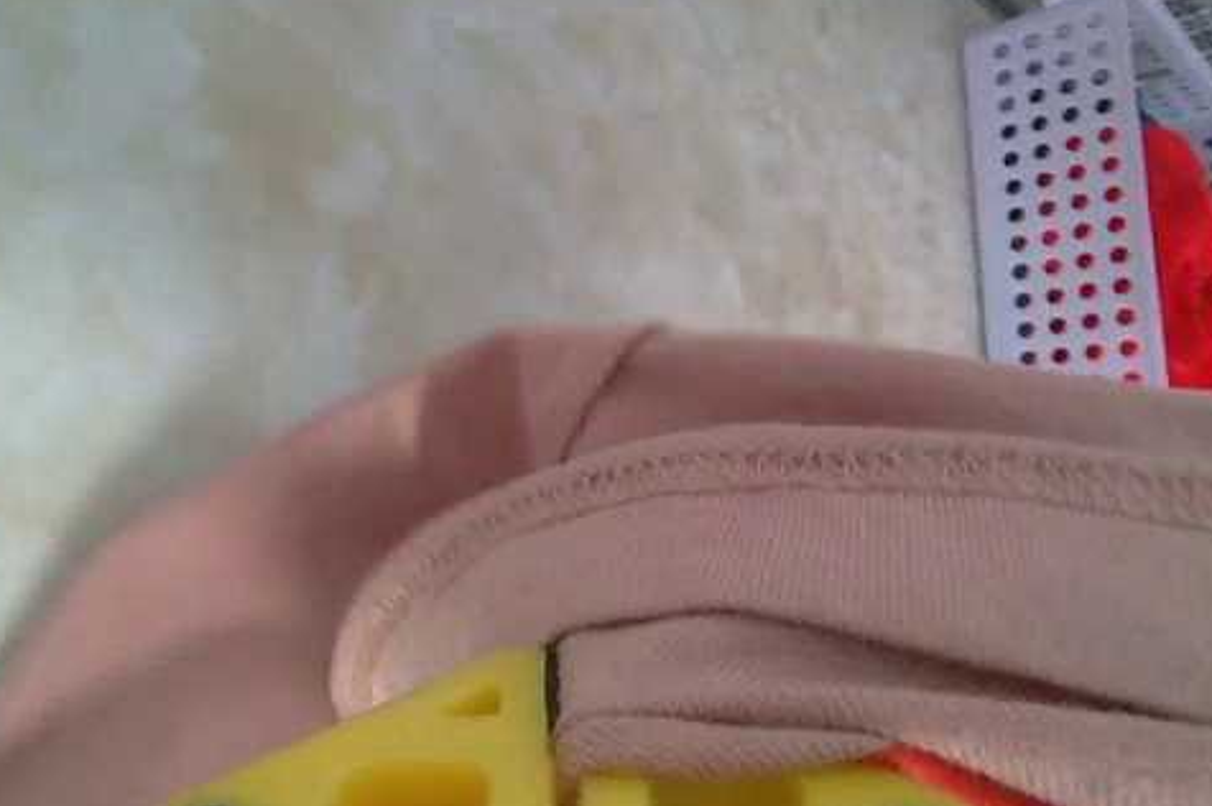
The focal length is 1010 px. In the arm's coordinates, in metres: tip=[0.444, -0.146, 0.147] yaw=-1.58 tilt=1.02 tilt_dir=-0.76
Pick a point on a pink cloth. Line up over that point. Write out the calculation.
Pink cloth: at (789, 552)
Where the gripper would land: (568, 708)
Gap right in the image ≈ 0.002 m
Gap up in the image ≈ 0.014 m
Image right, in the arm's axes = (cos(yaw), sin(yaw)) = (cos(-1.58), sin(-1.58)) = (-0.009, -1.000)
Image up, in the arm's axes = (-sin(yaw), cos(yaw)) = (1.000, -0.009)
Move = gap right * image right + gap up * image up = 0.002 * (-0.009, -1.000) + 0.014 * (1.000, -0.009) = (0.014, -0.002) m
Goal = tip + move = (0.444, -0.146) + (0.014, -0.002) = (0.458, -0.148) m
Distance to move = sqrt(0.014^2 + (-0.002)^2) = 0.014 m
Lined up before the move (within 0.02 m)? 0.014 < 0.02, so yes
